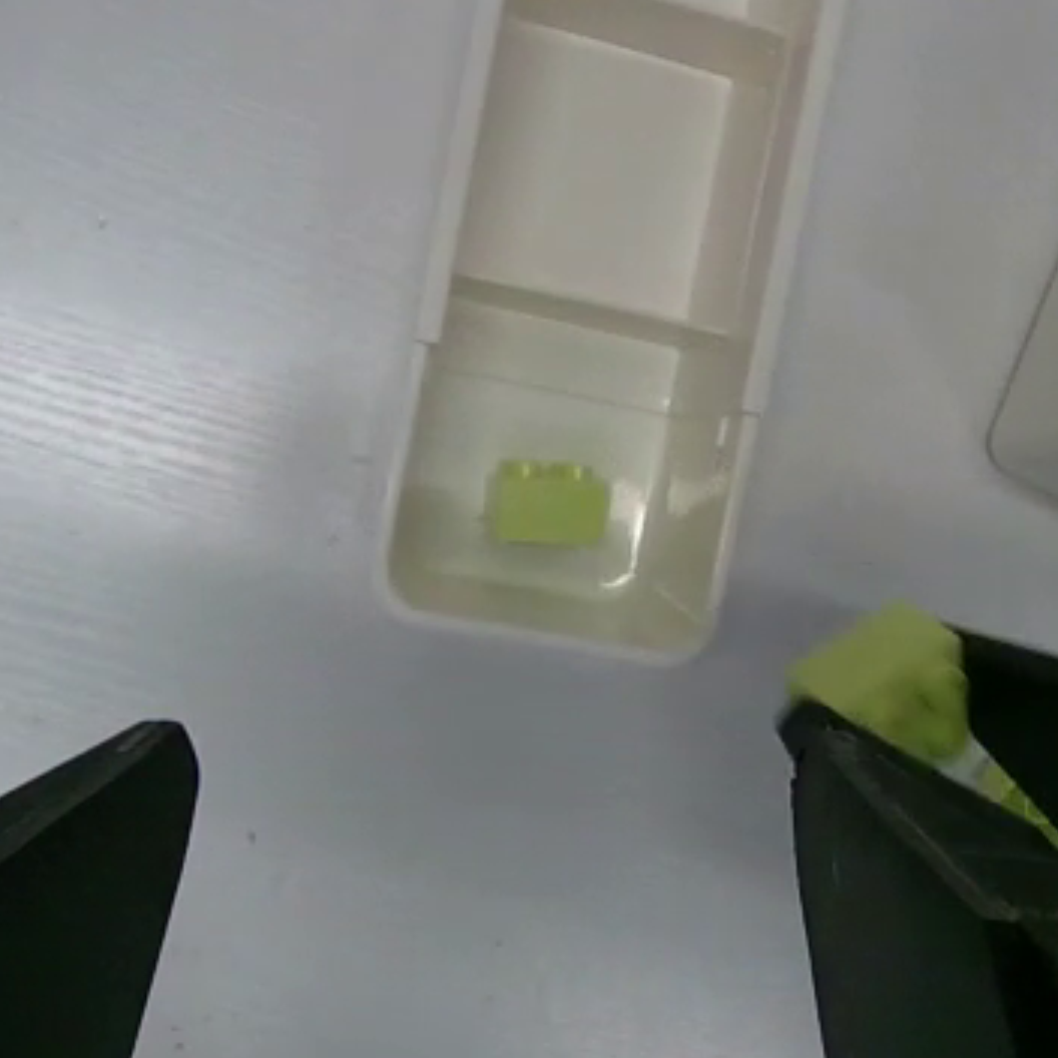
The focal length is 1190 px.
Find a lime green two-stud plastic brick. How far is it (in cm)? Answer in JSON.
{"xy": [542, 503], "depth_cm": 34.9}
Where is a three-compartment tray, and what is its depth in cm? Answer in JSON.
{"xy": [656, 25], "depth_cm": 34.6}
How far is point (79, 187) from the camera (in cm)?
34.4
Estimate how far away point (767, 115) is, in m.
0.35
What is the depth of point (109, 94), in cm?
34.3
